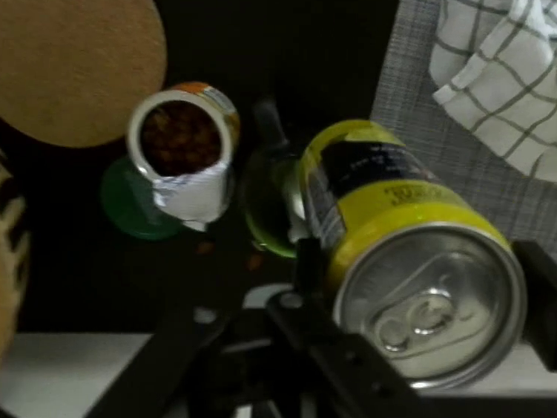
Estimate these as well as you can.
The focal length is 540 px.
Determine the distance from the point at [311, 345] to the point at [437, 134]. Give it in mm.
425 millimetres.
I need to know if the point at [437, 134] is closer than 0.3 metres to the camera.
No.
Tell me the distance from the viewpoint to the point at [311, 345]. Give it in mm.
99 millimetres.
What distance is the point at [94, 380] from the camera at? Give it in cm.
55.8 centimetres.
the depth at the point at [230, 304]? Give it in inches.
22.7 inches.
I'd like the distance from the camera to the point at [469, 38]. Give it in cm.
41.3 centimetres.
